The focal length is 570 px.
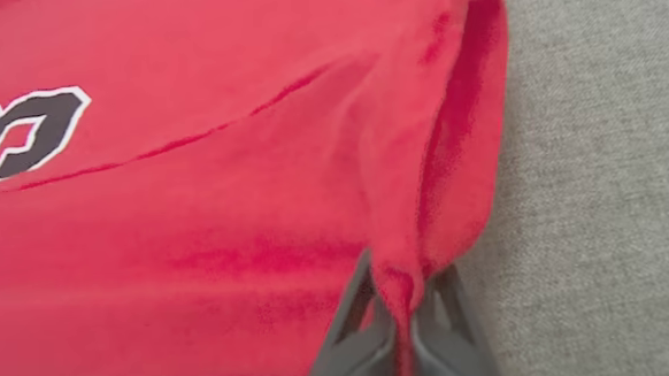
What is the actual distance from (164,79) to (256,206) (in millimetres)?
87

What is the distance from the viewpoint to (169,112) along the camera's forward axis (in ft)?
0.650

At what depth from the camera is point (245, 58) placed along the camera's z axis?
206 mm

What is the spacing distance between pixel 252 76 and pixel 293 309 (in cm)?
9.4

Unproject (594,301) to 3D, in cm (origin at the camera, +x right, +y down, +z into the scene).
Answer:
(5.3, 2.3, 10.8)

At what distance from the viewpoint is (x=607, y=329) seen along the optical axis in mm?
104

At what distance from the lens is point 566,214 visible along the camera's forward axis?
121 millimetres

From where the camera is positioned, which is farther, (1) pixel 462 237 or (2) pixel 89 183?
(2) pixel 89 183

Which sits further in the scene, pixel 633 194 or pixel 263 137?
pixel 263 137

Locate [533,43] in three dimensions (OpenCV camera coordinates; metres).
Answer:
(0.056, -0.041, 0.157)

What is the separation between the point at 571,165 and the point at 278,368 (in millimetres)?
83

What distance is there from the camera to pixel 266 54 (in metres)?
0.203

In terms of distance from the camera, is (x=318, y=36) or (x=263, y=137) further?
(x=318, y=36)

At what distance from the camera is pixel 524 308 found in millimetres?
113

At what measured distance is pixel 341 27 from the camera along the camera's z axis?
196mm

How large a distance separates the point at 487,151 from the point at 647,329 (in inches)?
2.07

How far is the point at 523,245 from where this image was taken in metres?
0.121

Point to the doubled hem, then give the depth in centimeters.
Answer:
(407,268), 9.7 centimeters
